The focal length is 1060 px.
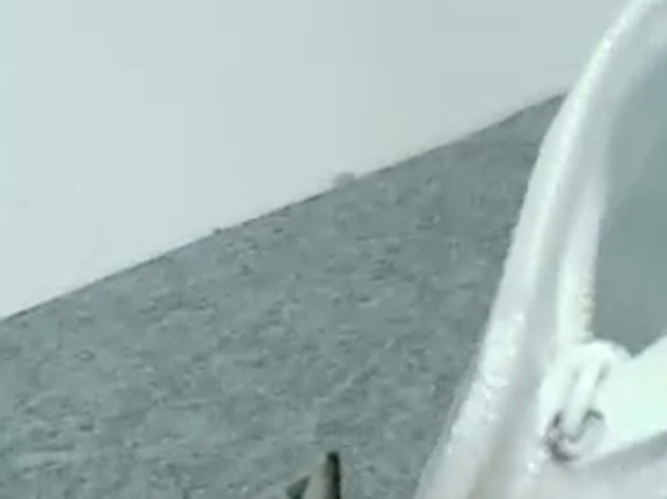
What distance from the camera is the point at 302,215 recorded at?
0.46m

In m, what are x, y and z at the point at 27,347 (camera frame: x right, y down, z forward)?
(-0.119, 0.039, 0.431)

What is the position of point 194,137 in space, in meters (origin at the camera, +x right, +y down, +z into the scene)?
(-0.063, -0.051, 0.499)

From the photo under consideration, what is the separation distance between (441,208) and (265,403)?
121mm

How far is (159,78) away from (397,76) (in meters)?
0.11

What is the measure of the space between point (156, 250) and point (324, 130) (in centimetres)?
9.7

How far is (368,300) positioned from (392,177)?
0.09 m

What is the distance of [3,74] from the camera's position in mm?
462

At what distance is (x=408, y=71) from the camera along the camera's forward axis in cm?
52.2

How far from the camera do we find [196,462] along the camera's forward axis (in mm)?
354

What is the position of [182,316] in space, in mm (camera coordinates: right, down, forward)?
(-58, 26, 422)

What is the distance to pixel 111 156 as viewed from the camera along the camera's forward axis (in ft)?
1.61

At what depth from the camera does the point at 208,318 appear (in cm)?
41.6

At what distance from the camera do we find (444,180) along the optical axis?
0.46 metres

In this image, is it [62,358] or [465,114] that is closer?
[62,358]

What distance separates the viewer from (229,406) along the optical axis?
37.2cm

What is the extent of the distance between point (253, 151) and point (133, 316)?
0.372 feet

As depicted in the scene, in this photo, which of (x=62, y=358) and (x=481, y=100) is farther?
(x=481, y=100)

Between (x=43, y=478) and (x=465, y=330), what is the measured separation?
0.496 feet

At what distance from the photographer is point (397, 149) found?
1.729 feet
